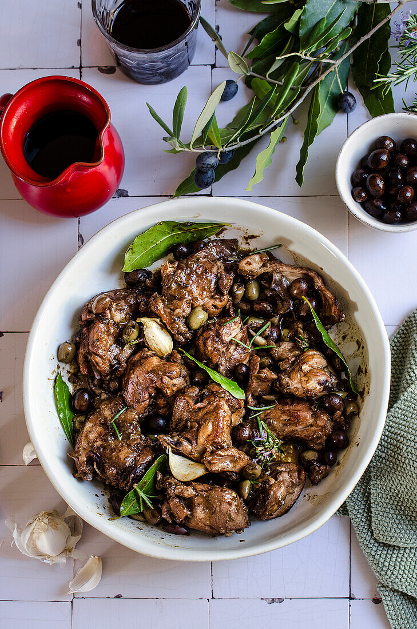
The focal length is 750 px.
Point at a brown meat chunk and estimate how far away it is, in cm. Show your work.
Location: (193, 287)
Edge pixels: (164, 323), (231, 241)
Span in pixels = √((231 − 164)² + (323 − 241)²) = 106 px
Real span ≈ 8.8 cm
Depth = focal length × real span / span in pixels = 750 × 8.8 / 106 = 62.3 cm
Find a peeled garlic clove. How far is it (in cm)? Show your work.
Location: (157, 337)
Edge pixels: (144, 317), (168, 354)
Span in pixels = √((168 − 144)² + (354 − 317)²) = 44 px
Real span ≈ 3.7 cm
Depth = focal length × real span / span in pixels = 750 × 3.7 / 44 = 63.1 cm
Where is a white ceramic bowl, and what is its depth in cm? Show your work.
Location: (106, 277)
Edge pixels: (26, 373), (388, 375)
Span in pixels = √((388 − 26)² + (375 − 373)²) = 362 px
Real span ≈ 29.4 cm
Depth = focal length × real span / span in pixels = 750 × 29.4 / 362 = 60.9 cm
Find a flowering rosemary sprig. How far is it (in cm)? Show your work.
Location: (265, 445)
Edge pixels: (259, 417), (267, 464)
Span in pixels = √((267 − 259)² + (464 − 417)²) = 48 px
Real span ≈ 3.8 cm
Depth = focal length × real span / span in pixels = 750 × 3.8 / 48 = 59.4 cm
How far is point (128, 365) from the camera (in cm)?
62.2
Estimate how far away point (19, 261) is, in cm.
70.2
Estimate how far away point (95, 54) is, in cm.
70.4
